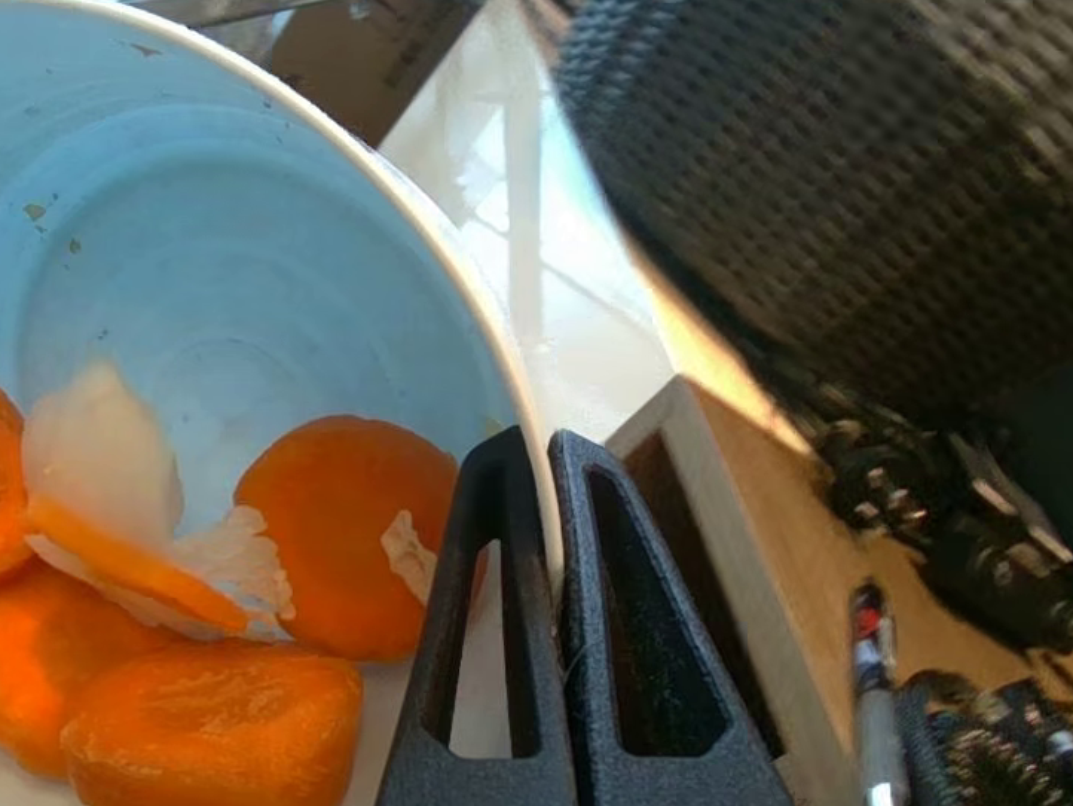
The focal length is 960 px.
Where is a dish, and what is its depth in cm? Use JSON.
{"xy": [106, 225], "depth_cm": 15.7}
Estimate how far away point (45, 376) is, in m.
0.173
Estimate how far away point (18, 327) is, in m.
0.166
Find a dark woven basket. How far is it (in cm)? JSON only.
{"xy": [996, 136], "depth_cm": 39.6}
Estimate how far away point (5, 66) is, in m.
0.121
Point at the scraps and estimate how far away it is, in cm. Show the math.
Pixel: (195, 729)
Endpoints: (70, 785), (154, 410)
Size in pixels = sqrt((154 - 70)^2 + (785 - 410)^2) = 384 px
Real size: about 6.3 cm
Distance from the camera = focal length * real size / size in pixels = 960 * 6.3 / 384 = 15.8 cm
